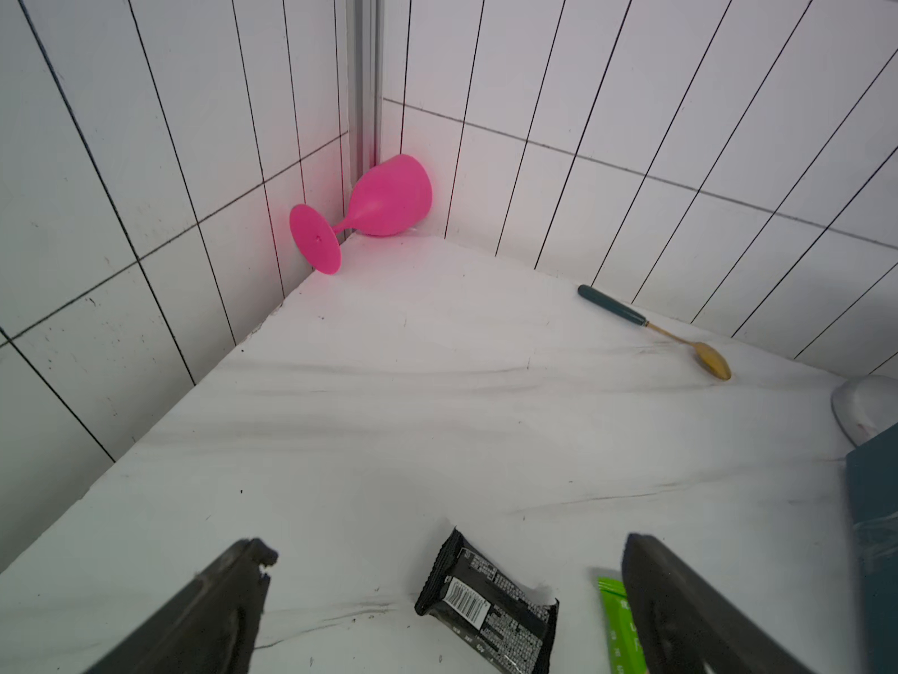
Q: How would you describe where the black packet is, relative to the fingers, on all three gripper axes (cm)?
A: Right 2.4 centimetres, down 14.3 centimetres, forward 7.4 centimetres
